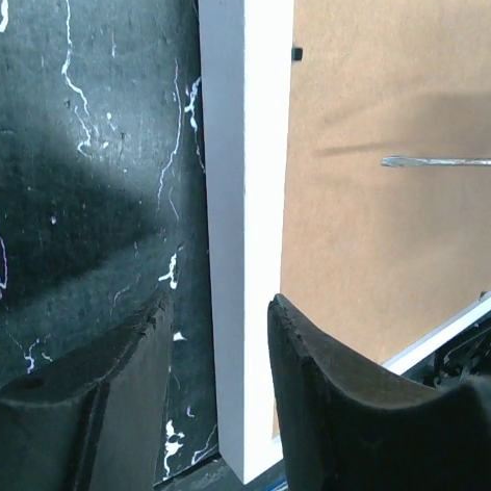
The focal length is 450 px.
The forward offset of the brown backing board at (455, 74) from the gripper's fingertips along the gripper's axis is 10.8 centimetres.
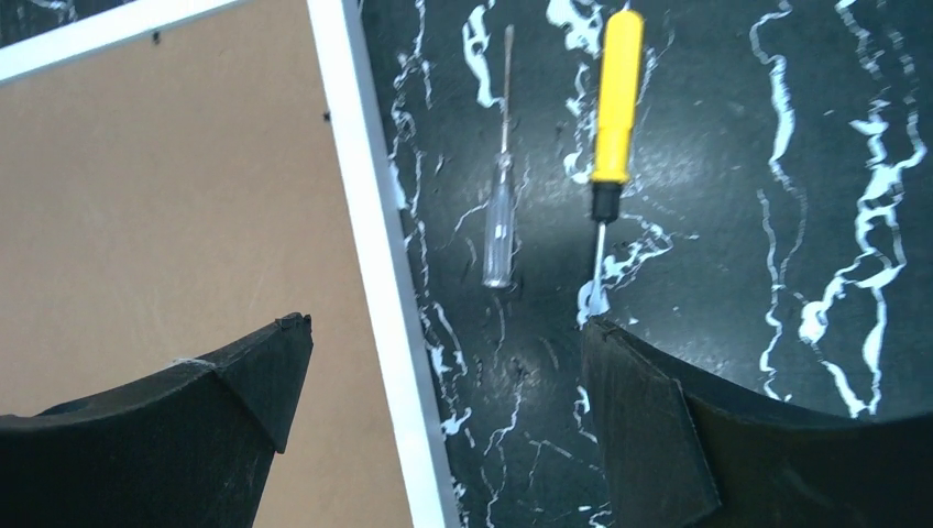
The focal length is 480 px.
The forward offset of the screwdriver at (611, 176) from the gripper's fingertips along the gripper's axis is 9.8 centimetres.
